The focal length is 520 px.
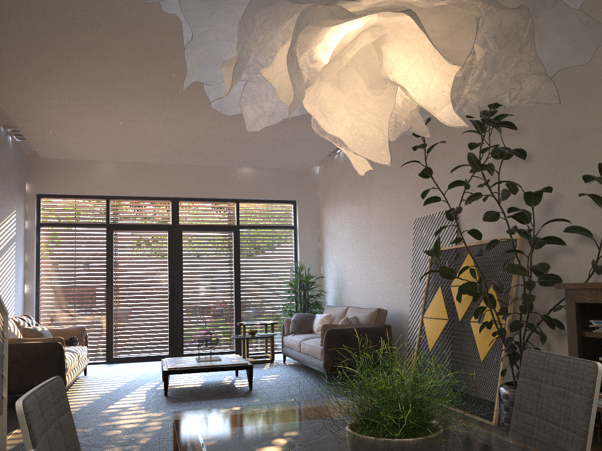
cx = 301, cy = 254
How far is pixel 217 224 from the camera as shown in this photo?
381 inches

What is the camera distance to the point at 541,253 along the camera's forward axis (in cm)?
437

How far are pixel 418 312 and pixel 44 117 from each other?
17.1ft

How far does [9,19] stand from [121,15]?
908 millimetres

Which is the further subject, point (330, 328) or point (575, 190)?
point (330, 328)

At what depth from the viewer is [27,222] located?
8.64 meters

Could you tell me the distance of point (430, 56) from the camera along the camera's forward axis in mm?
1180

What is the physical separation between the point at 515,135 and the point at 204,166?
20.1 feet

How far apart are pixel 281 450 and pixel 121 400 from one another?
486cm

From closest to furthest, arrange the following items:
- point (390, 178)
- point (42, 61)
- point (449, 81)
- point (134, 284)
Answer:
point (449, 81), point (42, 61), point (390, 178), point (134, 284)

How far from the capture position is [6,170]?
24.6 ft

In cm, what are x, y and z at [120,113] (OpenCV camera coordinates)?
(-224, -175, 645)

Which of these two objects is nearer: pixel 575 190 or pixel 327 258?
pixel 575 190

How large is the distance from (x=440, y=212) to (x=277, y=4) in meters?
5.03

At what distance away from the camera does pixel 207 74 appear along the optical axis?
4.77 ft

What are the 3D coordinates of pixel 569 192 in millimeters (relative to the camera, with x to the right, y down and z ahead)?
(2102, -479, 4069)

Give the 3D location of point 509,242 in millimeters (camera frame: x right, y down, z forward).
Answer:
(1908, -103, 4751)

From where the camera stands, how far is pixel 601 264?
3788 mm

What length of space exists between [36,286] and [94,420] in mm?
4684

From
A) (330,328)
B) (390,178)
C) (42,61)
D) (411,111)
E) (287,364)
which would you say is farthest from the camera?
(287,364)

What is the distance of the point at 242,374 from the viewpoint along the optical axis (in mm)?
7345

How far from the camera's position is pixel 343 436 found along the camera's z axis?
5.23ft

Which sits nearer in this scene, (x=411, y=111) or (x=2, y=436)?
(x=411, y=111)
